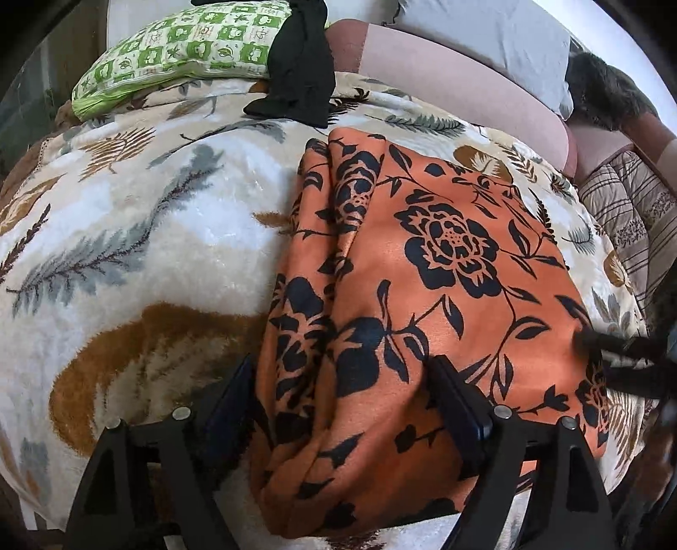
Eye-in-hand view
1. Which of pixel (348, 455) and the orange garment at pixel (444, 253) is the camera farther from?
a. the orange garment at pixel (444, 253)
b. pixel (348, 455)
a
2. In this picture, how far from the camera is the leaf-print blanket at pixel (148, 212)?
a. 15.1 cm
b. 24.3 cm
a
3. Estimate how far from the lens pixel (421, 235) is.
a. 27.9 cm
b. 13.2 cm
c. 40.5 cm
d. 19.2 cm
b
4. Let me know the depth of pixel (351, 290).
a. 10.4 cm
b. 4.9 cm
a
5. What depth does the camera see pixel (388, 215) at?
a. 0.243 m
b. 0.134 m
b
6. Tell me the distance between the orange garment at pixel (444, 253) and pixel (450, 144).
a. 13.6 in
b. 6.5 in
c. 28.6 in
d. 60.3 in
a
